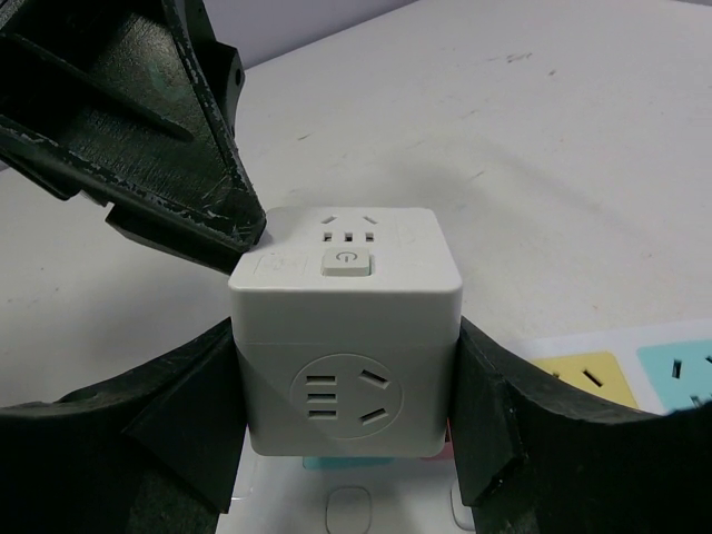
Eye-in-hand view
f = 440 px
checking depth order, the point at (x=29, y=264) or the point at (x=378, y=21) nearer the camera?
the point at (x=29, y=264)

Taking 43 centimeters as the threshold, is the point at (x=495, y=326) beyond it from the camera?
no

So how far away from us is the point at (x=381, y=53) in this picture?
41.4 centimeters

How long would a straight line from the point at (x=381, y=53) to the point at (x=378, y=21) be?
8.3 centimeters

the point at (x=85, y=248) further from lens than the point at (x=663, y=337)
yes

Find the distance between the point at (x=692, y=49) and the camera.
30.8 centimeters

How far apart, point to point, are the point at (x=692, y=49) and the point at (x=495, y=326)?
27.4 centimeters

If I drew a straight line from the point at (x=85, y=248) to the point at (x=663, y=337), how long would it be?
34.4 centimeters

